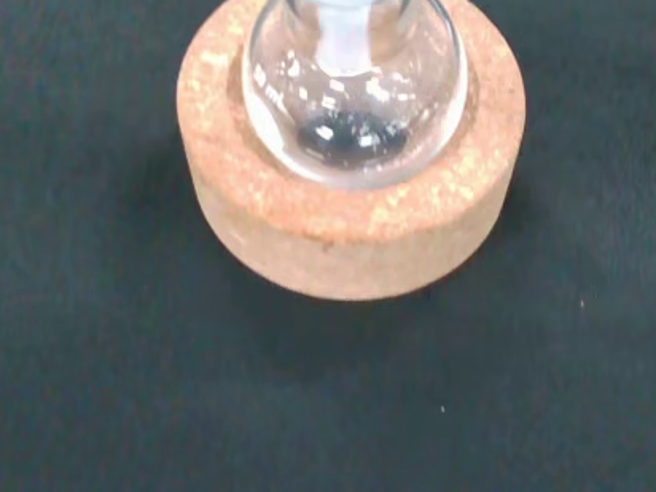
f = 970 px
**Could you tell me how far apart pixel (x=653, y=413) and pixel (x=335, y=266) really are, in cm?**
approx. 7.9 centimeters

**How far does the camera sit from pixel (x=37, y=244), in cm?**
approx. 23.4 centimeters

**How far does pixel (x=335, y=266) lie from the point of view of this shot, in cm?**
approx. 21.2 centimeters

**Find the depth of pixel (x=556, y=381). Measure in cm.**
approx. 21.8 centimeters

